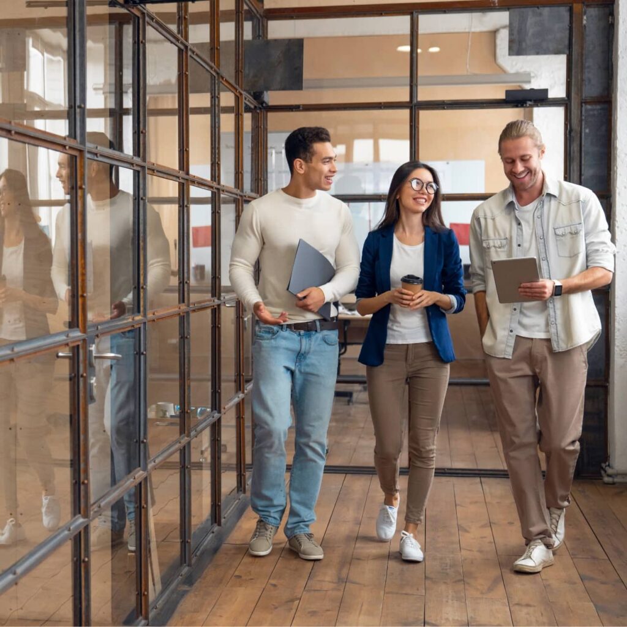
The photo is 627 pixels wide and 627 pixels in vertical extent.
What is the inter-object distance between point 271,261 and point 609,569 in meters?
1.68

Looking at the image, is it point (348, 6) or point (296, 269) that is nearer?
point (296, 269)

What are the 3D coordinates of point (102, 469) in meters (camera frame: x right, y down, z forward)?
(-0.54, 0.40, 2.18)

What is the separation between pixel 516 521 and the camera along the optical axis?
12.3ft

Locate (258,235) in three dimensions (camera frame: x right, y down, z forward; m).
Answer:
(-0.21, -0.29, 3.20)

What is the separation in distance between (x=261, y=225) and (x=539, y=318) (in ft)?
3.49

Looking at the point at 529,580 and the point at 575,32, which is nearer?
the point at 529,580

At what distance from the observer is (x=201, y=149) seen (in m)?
3.14

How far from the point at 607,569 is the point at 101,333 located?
6.87ft

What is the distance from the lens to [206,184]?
3.20 m

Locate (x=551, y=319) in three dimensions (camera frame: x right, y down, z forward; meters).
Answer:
(0.84, 0.02, 3.04)

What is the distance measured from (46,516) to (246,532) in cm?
187

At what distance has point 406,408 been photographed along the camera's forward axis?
16.6 feet

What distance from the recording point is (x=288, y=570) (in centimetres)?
314

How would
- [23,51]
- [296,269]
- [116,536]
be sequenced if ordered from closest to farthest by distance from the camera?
1. [23,51]
2. [116,536]
3. [296,269]

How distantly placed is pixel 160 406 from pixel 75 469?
0.70 metres

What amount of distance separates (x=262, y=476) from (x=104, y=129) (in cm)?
159

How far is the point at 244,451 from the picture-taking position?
4.00 metres

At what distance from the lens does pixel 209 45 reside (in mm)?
3221

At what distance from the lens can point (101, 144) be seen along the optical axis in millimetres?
2111

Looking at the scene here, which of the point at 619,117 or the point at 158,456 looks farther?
the point at 619,117

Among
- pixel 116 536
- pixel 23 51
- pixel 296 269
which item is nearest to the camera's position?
pixel 23 51

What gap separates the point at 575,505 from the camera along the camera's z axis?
3.97 meters
